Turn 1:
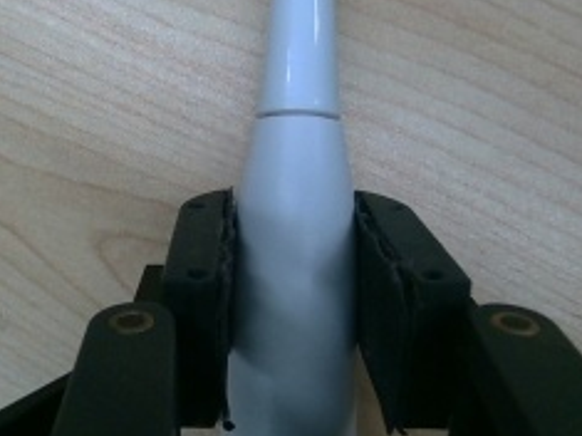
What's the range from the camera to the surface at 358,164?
about 0.115 m

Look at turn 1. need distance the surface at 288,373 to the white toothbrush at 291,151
about 0.034 m

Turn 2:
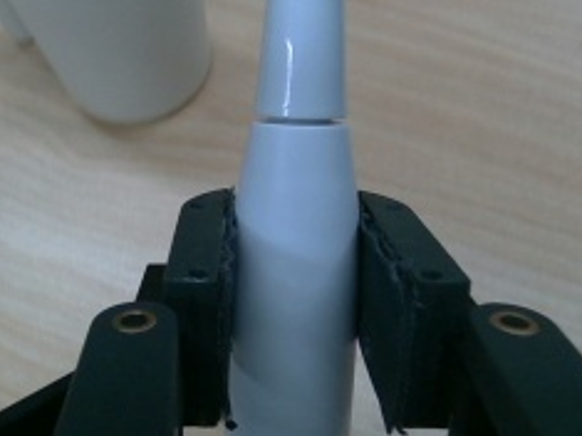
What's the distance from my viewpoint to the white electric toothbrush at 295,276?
about 0.088 m

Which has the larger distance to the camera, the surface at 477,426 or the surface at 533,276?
the surface at 533,276

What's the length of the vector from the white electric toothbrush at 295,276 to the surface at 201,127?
about 0.163 m

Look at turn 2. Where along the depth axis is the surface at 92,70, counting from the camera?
about 0.203 m

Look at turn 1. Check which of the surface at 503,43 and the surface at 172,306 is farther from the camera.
the surface at 503,43

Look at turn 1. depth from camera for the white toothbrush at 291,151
about 0.086 m

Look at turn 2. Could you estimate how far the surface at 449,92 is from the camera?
about 0.244 m

